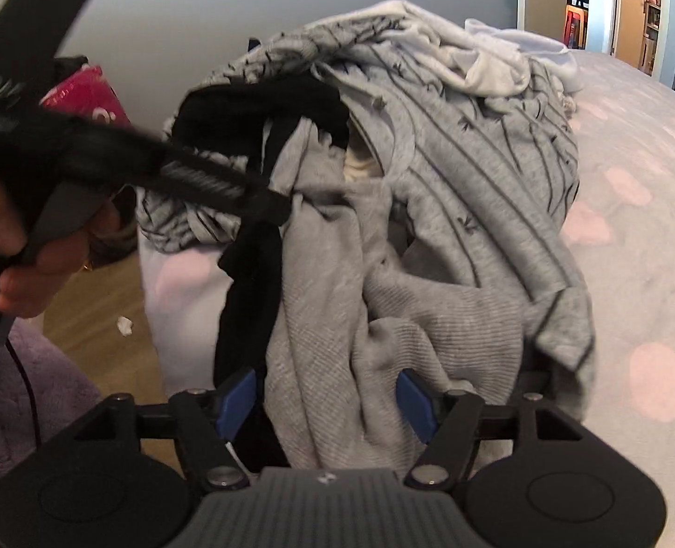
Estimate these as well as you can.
**Question:** What's the depth to the spot at pixel (335, 0) (cm)? Answer in a sentence.
**Answer:** From the viewpoint of this photo, the spot at pixel (335, 0) is 137.5 centimeters away.

**Question:** Need to know if the spot at pixel (257, 522) is further from the camera than the spot at pixel (353, 44). Answer yes or no.
**Answer:** no

**Question:** which is nearer, the spot at pixel (168, 32) or the spot at pixel (239, 122)
Answer in a sentence.
**Answer:** Between the spot at pixel (239, 122) and the spot at pixel (168, 32), the nearer to the camera turns out to be the spot at pixel (239, 122).

**Question:** Depth check: is the spot at pixel (37, 271) in front of the spot at pixel (135, 118) from the camera's point of view? Answer yes or no.
**Answer:** yes

